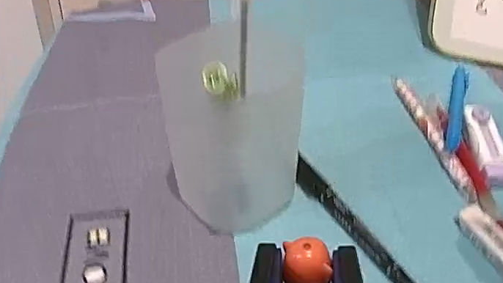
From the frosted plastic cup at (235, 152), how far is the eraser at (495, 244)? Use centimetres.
From the frosted plastic cup at (235, 152) to the eraser at (495, 244) it is 15.8 centimetres.
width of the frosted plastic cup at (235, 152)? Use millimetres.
The physical width of the frosted plastic cup at (235, 152) comes out to 70 millimetres.
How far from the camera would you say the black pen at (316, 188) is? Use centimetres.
The depth of the black pen at (316, 188) is 27.6 centimetres.
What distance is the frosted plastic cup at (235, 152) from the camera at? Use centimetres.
The camera sees the frosted plastic cup at (235, 152) at a depth of 21.0 centimetres.
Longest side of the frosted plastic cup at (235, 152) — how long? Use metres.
End to end, the frosted plastic cup at (235, 152) spans about 0.114 metres.
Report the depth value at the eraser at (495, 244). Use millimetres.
In camera coordinates, the eraser at (495, 244) has a depth of 245 millimetres.
